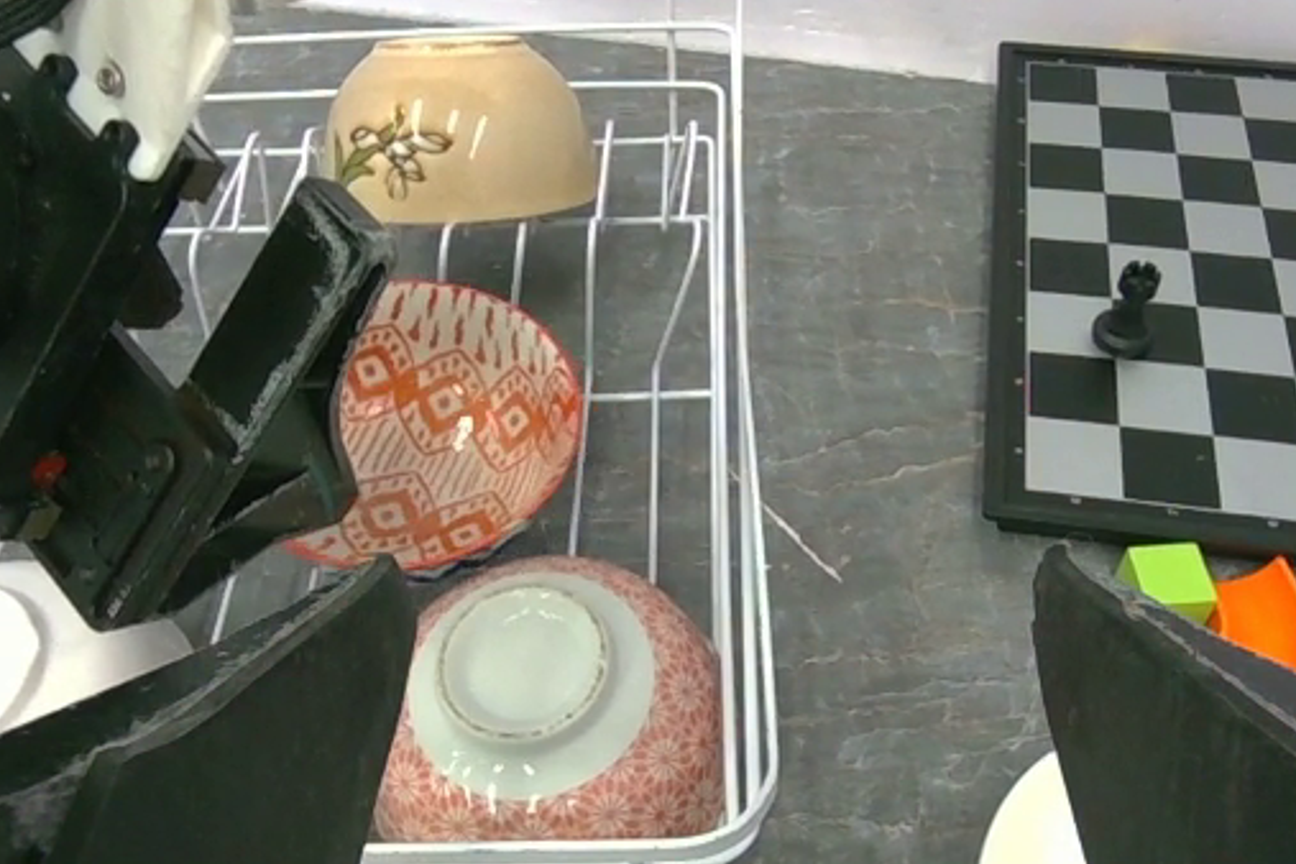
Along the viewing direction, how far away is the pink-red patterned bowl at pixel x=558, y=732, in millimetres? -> Approx. 291 millimetres
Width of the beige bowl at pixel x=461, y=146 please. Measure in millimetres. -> Approx. 99 millimetres
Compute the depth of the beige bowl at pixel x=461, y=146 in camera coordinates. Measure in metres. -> Approx. 0.415 metres
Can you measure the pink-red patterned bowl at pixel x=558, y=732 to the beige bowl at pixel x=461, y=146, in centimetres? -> Approx. 23.3 centimetres
